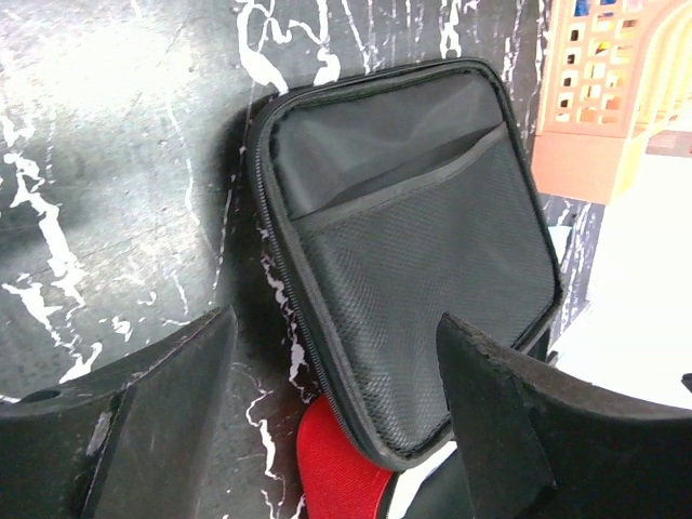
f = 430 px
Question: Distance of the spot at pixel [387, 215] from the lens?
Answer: 0.244 m

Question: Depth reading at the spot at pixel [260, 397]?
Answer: 0.279 m

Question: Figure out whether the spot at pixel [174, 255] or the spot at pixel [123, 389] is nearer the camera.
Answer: the spot at pixel [123, 389]

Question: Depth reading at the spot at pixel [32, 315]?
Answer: 0.172 m

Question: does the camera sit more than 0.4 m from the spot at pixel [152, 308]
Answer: no

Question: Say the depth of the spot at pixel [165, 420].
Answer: 0.092 m

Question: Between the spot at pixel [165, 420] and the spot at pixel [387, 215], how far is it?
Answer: 0.176 m

